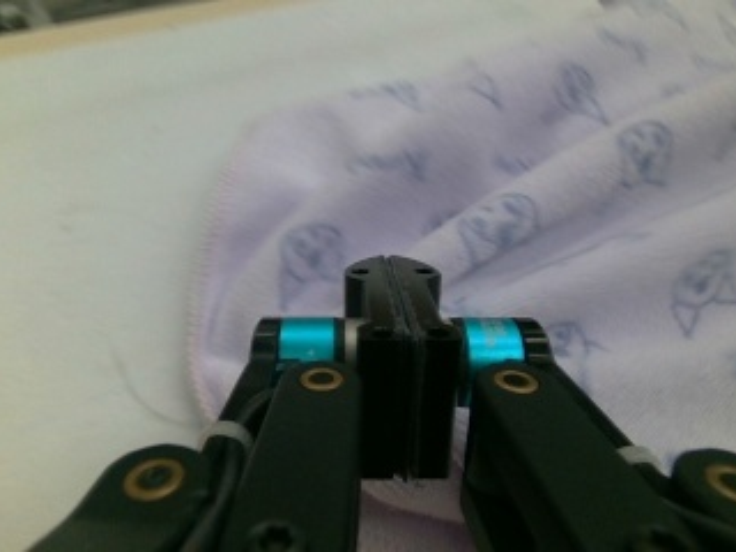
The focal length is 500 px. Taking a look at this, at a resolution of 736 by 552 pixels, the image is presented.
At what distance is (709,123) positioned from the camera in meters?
0.186

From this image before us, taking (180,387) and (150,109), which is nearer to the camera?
(180,387)

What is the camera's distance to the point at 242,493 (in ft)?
0.174

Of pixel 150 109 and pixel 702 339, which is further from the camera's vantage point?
pixel 150 109

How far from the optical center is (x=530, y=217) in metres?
0.164

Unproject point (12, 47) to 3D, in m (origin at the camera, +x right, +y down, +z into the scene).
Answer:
(-0.184, -0.118, 0.245)

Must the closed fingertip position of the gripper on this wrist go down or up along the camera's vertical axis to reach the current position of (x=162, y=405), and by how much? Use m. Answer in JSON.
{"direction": "down", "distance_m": 0.028}

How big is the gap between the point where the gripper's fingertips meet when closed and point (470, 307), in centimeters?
4.1

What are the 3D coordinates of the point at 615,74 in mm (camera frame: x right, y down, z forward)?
(103, -84, 213)

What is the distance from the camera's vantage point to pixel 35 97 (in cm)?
21.7

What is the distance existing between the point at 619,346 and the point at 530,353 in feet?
0.219

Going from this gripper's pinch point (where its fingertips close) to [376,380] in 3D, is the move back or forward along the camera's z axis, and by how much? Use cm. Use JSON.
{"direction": "back", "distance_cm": 3.2}

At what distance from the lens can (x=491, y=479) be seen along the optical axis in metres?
0.074

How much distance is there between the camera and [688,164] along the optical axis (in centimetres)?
18.2

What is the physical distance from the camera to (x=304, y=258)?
159mm

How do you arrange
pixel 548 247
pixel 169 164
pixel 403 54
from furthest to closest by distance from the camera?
1. pixel 403 54
2. pixel 169 164
3. pixel 548 247

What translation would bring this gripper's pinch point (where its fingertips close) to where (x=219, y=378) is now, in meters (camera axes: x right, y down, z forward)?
(-0.041, 0.019, 0.012)

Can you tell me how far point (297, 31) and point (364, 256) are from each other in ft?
0.570

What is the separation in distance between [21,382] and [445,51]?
0.809 ft

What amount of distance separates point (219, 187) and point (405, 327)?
5.08 inches

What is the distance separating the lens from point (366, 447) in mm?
83

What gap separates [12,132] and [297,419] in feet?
0.692

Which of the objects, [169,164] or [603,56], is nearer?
[169,164]

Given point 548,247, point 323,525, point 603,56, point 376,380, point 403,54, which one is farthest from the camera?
point 403,54

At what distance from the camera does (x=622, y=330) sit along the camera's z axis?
143mm

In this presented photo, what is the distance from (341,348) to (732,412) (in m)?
0.103

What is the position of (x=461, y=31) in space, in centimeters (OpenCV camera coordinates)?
(5.3, -14.0, 28.9)
